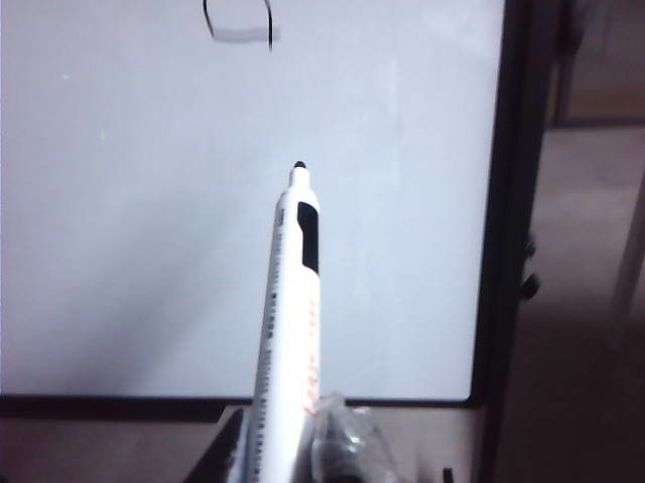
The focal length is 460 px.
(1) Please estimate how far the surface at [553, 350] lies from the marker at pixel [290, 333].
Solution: I'd say 63.0 inches.
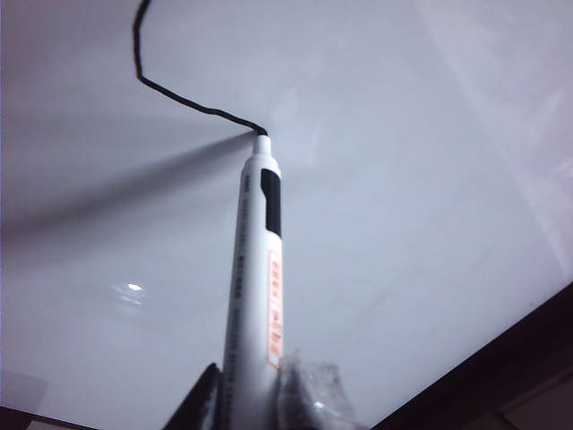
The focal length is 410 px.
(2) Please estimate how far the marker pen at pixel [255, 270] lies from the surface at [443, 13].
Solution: I'd say 3.9 inches.
